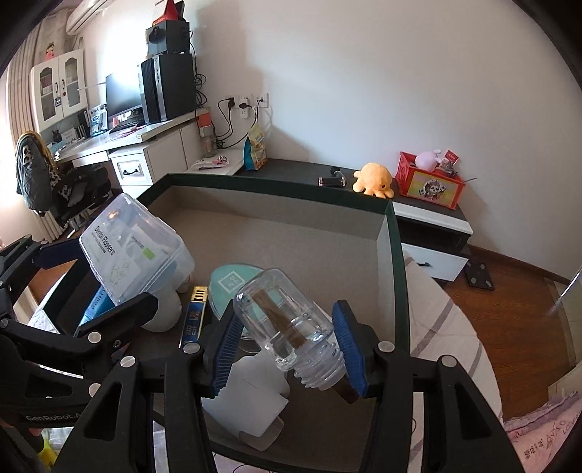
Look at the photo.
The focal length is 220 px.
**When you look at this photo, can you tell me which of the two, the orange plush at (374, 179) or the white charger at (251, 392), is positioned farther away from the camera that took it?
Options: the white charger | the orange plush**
the orange plush

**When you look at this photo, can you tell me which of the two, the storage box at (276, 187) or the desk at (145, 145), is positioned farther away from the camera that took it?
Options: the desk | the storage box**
the desk

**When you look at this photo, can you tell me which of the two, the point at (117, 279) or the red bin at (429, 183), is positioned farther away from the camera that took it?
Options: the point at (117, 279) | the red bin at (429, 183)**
the red bin at (429, 183)

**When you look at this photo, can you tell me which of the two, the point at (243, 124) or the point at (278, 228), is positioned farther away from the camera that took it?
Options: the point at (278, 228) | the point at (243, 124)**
the point at (243, 124)

